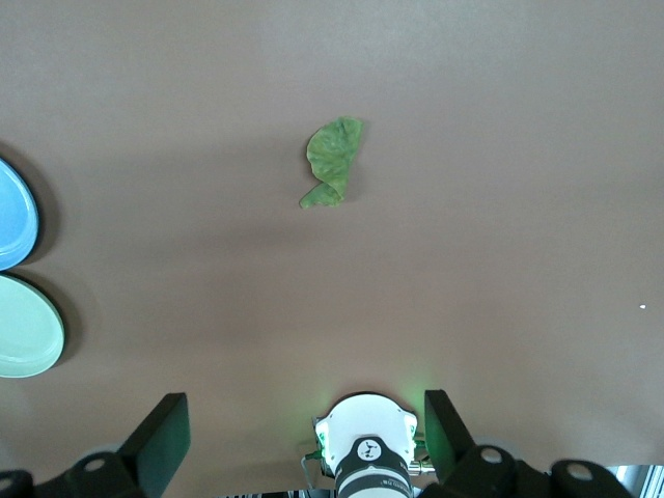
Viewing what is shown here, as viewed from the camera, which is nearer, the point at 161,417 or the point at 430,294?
the point at 161,417

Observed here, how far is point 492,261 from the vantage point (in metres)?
0.628

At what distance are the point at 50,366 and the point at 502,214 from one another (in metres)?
0.762

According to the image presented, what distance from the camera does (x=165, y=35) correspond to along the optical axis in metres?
0.493

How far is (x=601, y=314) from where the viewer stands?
672 mm

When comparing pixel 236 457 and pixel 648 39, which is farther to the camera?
pixel 236 457

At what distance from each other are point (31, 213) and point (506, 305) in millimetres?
734

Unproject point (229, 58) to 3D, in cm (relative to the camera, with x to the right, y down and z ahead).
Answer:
(-13.2, -24.3, 50.5)

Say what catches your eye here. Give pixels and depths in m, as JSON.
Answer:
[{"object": "blue plate", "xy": [16, 215], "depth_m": 0.573}]

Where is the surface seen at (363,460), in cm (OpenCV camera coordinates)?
(4.5, 32.3, 61.4)

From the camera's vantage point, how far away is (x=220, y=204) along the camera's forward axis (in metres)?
0.583

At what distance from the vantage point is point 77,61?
1.651ft

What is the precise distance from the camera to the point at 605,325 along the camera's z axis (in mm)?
681

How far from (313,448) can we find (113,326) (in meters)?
0.438

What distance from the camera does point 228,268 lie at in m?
0.624

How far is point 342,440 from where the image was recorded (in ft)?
2.192

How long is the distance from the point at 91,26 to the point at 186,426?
1.767ft

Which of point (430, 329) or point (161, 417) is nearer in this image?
point (161, 417)
